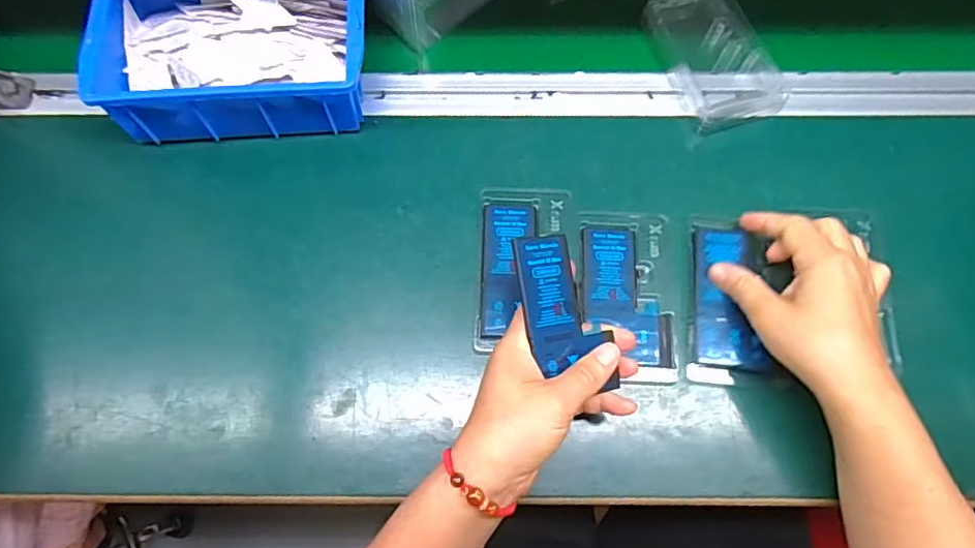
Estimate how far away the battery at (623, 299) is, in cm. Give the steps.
Endpoints: (627, 226), (639, 373)
True span: about 10.8 cm
Apparent span = sqrt((639 - 627)^2 + (373 - 226)^2) = 147 px
Focal length: about 580 px
Distance = focal length * true span / apparent span = 580 * 10.8 / 147 = 42.6 cm
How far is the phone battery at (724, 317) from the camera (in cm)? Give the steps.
Endpoints: (735, 228), (734, 369)
True span: about 10.2 cm
Apparent span = sqrt((735 - 734)^2 + (369 - 228)^2) = 141 px
Distance = focal length * true span / apparent span = 580 * 10.2 / 141 = 42.0 cm
